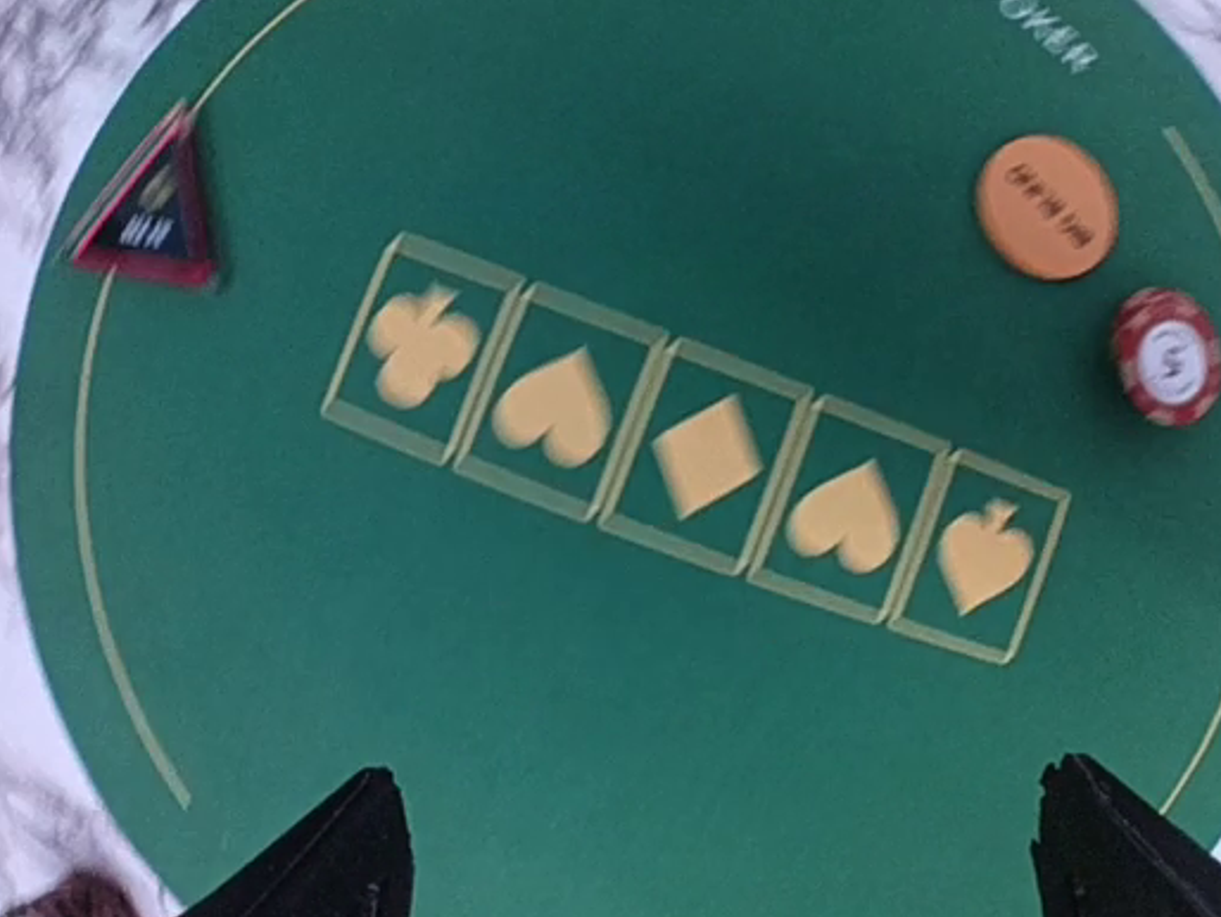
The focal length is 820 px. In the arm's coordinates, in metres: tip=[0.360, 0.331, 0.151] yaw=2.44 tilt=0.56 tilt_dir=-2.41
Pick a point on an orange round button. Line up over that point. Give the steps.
Orange round button: pixel (1048, 207)
Spot straight below the gripper: (681, 632)
Gap right in the image ≈ 0.120 m
Gap up in the image ≈ 0.130 m
Image right, in the arm's axes = (cos(yaw), sin(yaw)) = (cos(2.44), sin(2.44)) = (-0.764, 0.645)
Image up, in the arm's axes = (-sin(yaw), cos(yaw)) = (-0.645, -0.764)
Move = gap right × image right + gap up × image up = 0.120 × (-0.764, 0.645) + 0.130 × (-0.645, -0.764) = (-0.176, -0.022) m
Goal = tip + move = (0.360, 0.331) + (-0.176, -0.022) = (0.184, 0.309) m
Distance to move = √((-0.176)² + (-0.022)²) = 0.177 m
Already lined up (within 0.02 m)? 0.177 ≥ 0.02, so no
